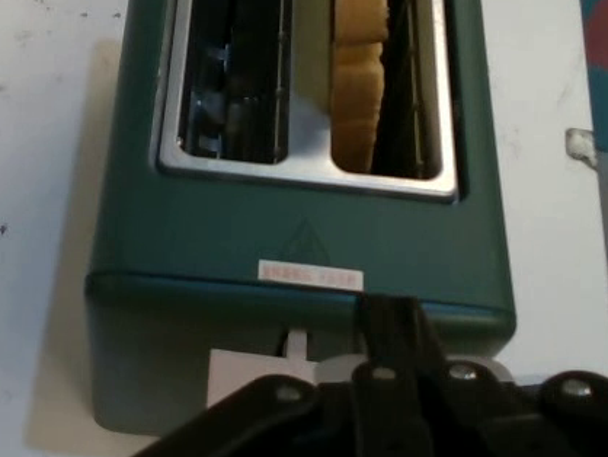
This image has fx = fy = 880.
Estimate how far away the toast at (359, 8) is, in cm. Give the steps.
Real size: about 1.5 cm
Edge pixels: (334, 8), (387, 9)
Apparent size = sqrt((387 - 334)^2 + (9 - 8)^2) = 53 px
Distance = focal length * real size / apparent size = 880 * 1.5 / 53 = 24.9 cm
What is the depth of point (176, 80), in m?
0.278
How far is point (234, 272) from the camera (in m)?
0.246
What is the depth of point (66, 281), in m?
0.410
